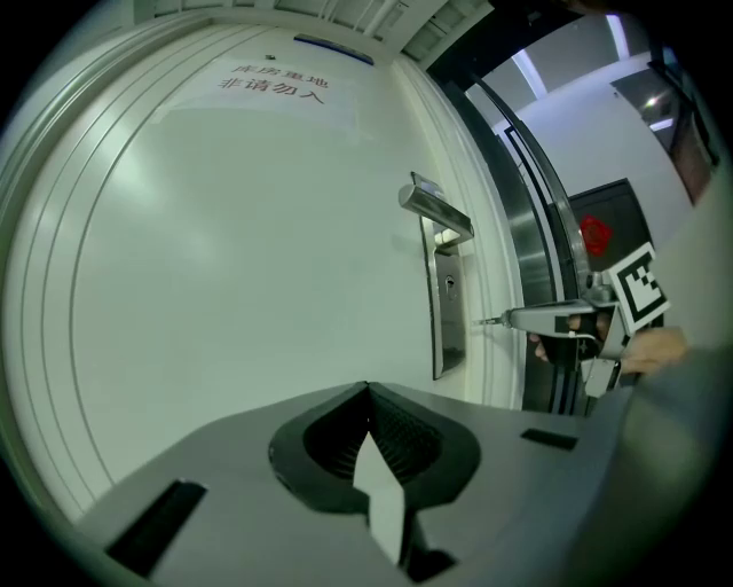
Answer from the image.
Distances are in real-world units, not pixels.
Q1. How far does the point at <344, 287> sit from the point at <457, 174>?
A1. I get 33.9 centimeters.

Q2. camera to the point at <457, 174> distance pls
A2. The camera is 29.3 centimeters from the point at <457, 174>.

Q3. How far off is the point at <409, 409> from whoever took this picture?
A3. It's roughly 6.8 centimeters from the lens.

Q4. Depth estimate for the point at <469, 221>, please.
A4. Somewhere near 19.3 centimeters.

Q5. Which of these is closer to the viewer: the point at <481, 243> or the point at <274, 169>?
A5. The point at <274, 169> is nearer the lens.

